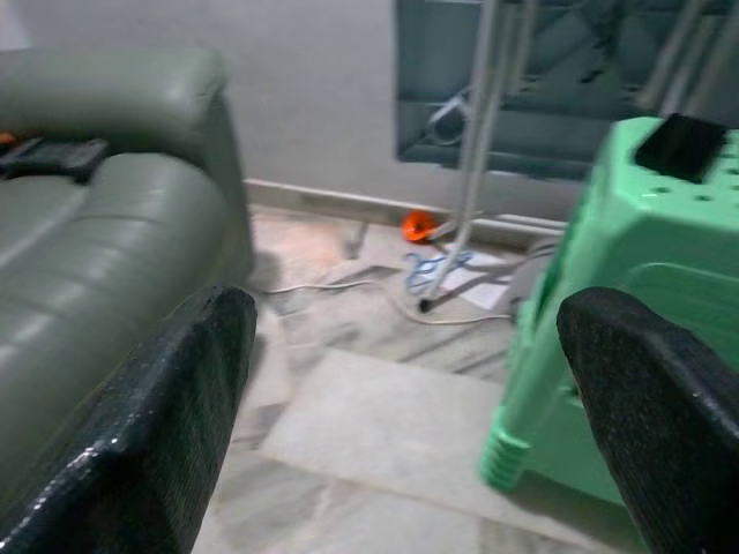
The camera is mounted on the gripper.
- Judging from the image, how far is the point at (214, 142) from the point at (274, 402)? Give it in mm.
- ~548 mm
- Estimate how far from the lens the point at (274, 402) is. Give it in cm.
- ~100.5 cm
